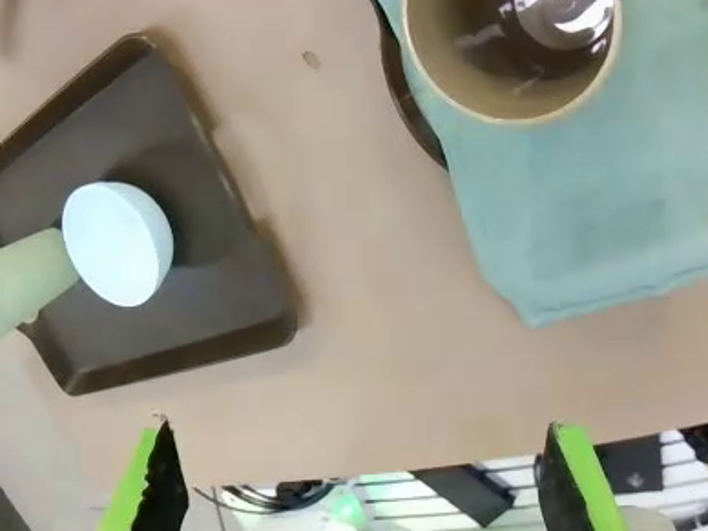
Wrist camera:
**Question:** The spot at (172, 88) is how far from the spot at (562, 245)?
Options: 13 in | 25 in | 49 in
**Answer:** 13 in

**Question:** How far is the spot at (484, 174) away from the spot at (300, 114)?
Options: 6 in | 4 in
**Answer:** 6 in

**Question:** Say the depth of the spot at (234, 415).
Options: 27 in | 39 in
**Answer:** 27 in

